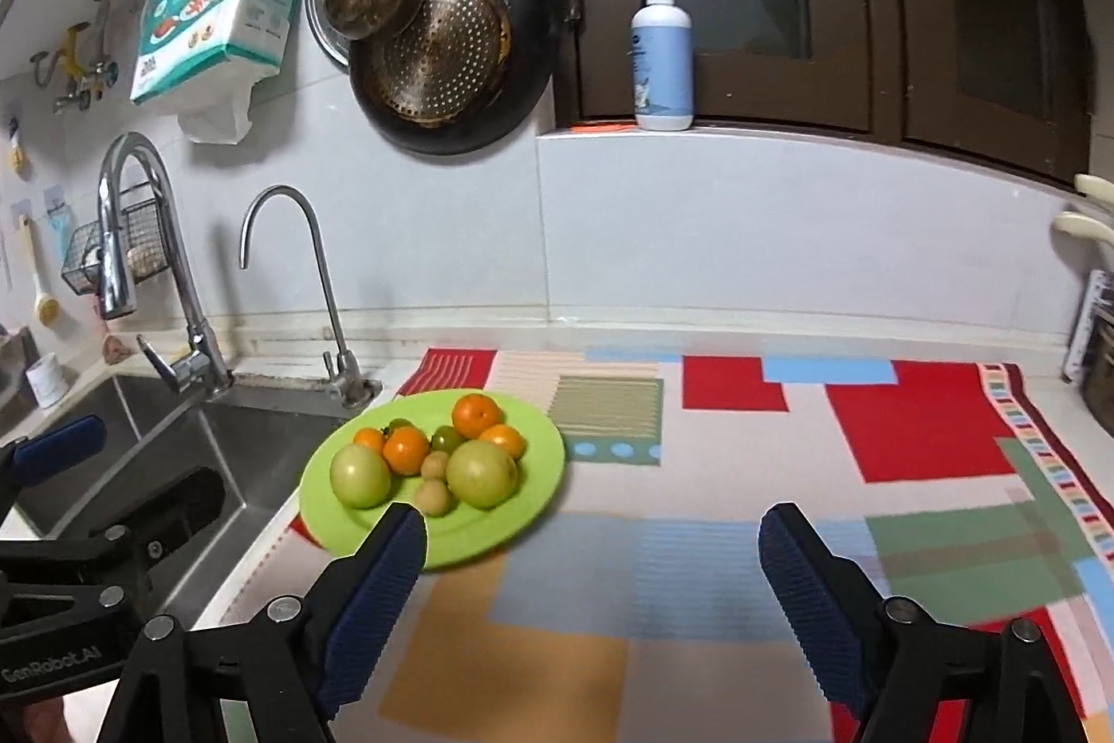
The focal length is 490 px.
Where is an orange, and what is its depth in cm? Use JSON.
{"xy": [476, 416], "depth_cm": 39.9}
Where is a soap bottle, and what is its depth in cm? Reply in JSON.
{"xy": [663, 53], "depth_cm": 40.1}
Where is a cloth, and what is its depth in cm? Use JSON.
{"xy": [745, 619], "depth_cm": 25.5}
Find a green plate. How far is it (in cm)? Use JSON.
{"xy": [458, 539], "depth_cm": 30.5}
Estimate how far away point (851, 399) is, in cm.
45.2
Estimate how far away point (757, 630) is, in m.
0.247
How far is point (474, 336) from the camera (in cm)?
55.7
